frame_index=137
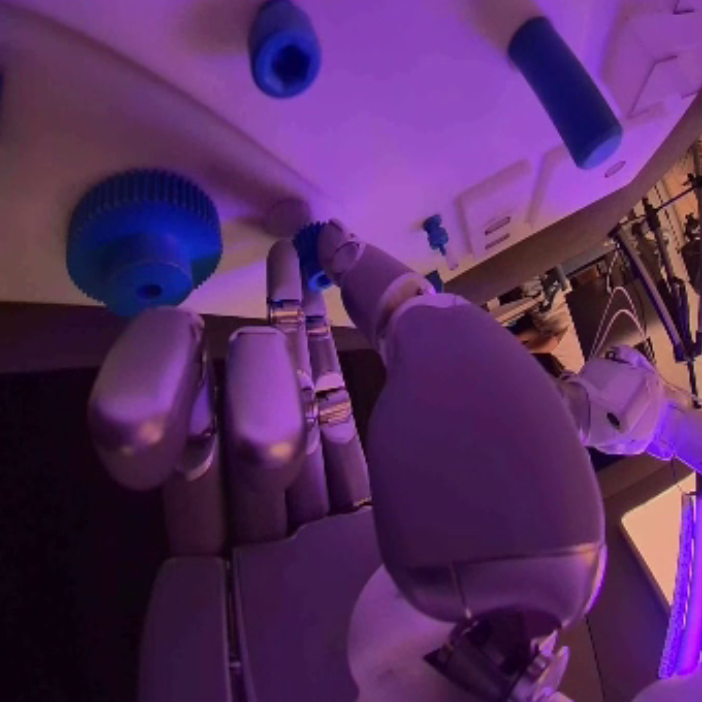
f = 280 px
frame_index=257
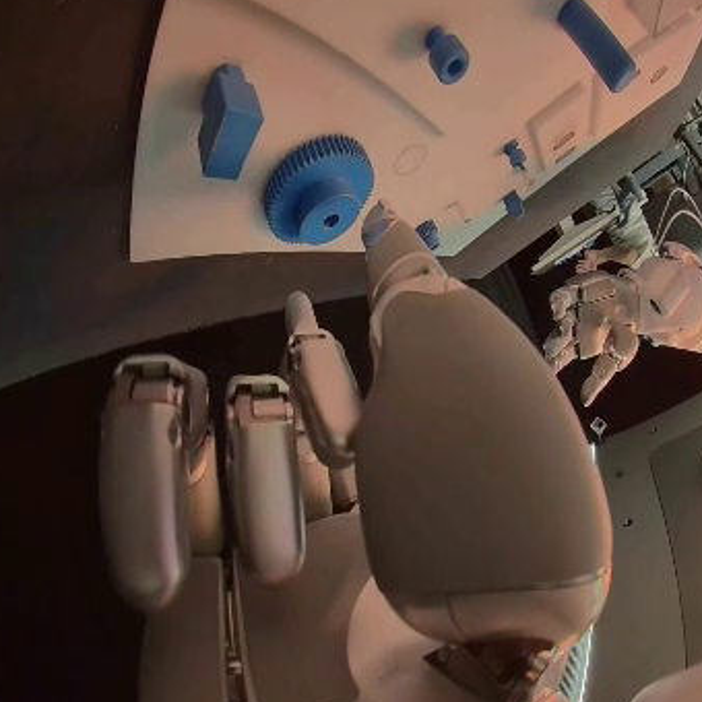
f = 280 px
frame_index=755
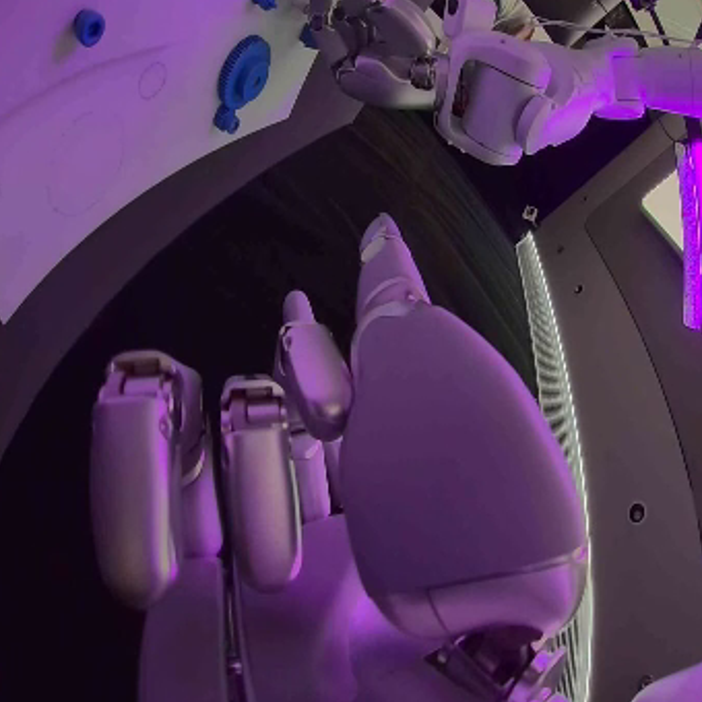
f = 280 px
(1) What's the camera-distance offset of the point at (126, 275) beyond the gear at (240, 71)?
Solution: 6.6 cm
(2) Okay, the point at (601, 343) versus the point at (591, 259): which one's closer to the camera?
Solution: the point at (601, 343)
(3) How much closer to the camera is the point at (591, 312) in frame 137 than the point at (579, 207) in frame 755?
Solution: 76.2 cm
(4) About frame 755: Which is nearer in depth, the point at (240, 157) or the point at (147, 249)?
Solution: the point at (147, 249)
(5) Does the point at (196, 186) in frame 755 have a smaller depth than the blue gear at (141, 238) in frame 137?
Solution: no
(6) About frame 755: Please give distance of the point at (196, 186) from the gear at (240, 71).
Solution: 14.2 cm
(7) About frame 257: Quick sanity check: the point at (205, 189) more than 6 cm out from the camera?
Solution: yes
